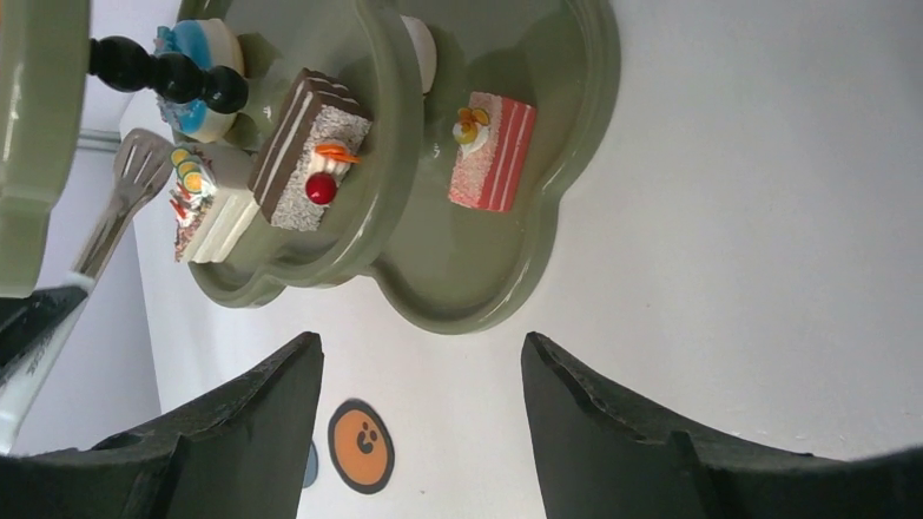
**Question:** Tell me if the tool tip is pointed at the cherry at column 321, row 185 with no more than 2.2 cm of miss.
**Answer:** No.

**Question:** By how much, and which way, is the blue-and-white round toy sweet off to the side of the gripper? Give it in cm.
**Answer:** 12 cm to the left.

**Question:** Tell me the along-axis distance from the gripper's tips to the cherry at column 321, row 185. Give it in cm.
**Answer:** 8 cm.

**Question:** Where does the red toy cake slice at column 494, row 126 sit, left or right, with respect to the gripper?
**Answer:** Right.

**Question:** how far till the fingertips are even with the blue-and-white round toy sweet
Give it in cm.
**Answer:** 19 cm.

